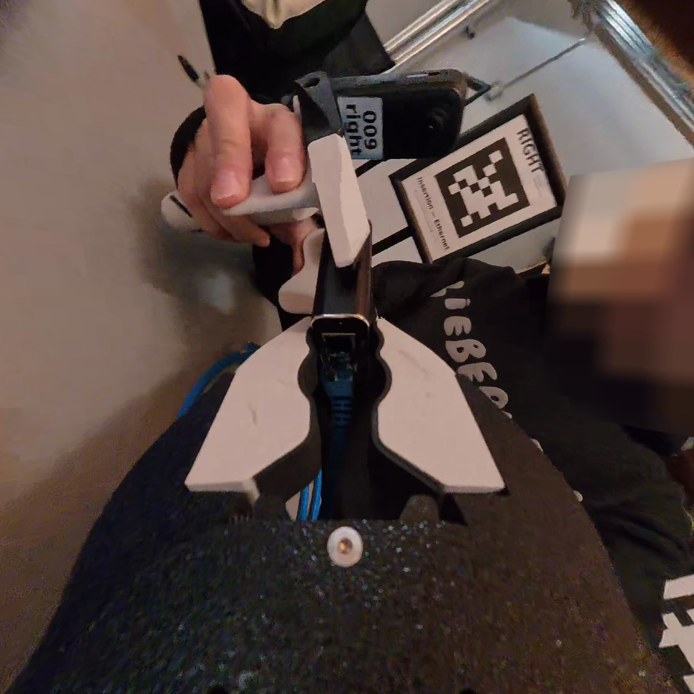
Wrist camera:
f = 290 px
- the switch at (343, 285) observed depth: 10.9 cm
- straight-line distance the framed marker card at (484, 188) to the switch at (343, 285): 68.2 cm
- greater camera distance (the framed marker card at (484, 188), point (252, 362)): The framed marker card at (484, 188)
- distance from point (526, 170) to point (223, 493): 78.1 cm
- point (526, 170) observed depth: 60.4 cm
- point (110, 16) distance from lens: 24.6 cm
- depth reading for point (683, 616): 48.6 cm
